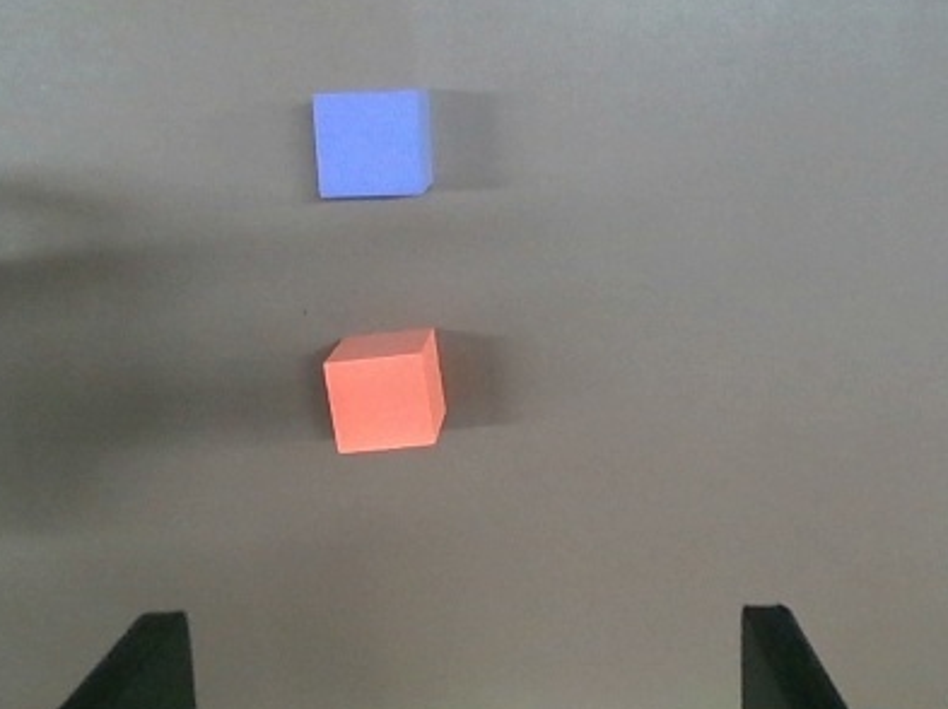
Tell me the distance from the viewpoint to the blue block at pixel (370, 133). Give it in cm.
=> 53.9 centimeters
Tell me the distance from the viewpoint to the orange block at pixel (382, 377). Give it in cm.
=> 57.0 centimeters
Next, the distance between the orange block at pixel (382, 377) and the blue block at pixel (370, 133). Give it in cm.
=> 14.7 centimeters
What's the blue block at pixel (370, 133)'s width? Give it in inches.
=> 2.6 inches
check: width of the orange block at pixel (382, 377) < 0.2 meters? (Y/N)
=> Y
